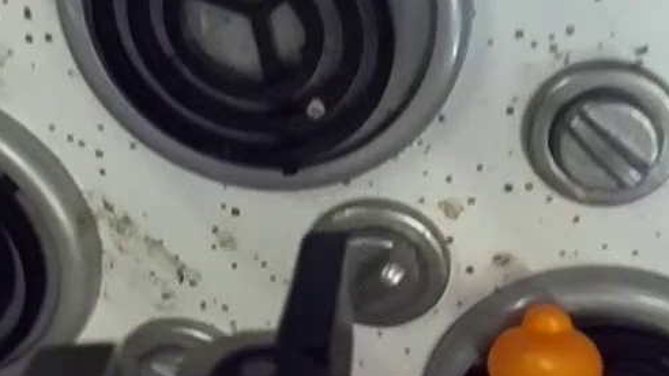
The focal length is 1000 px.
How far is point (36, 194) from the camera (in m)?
0.356
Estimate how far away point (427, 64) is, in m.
0.331
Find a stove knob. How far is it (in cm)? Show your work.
Pixel: (602, 126)
Endpoints: (604, 61), (604, 205)
Size in the image = 205 - 61 = 144 px
Real size ≈ 5.0 cm
Distance = focal length * real size / size in the image = 1000 * 5.0 / 144 = 34.7 cm
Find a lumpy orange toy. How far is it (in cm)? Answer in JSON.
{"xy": [542, 364], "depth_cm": 33.3}
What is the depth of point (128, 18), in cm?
33.2
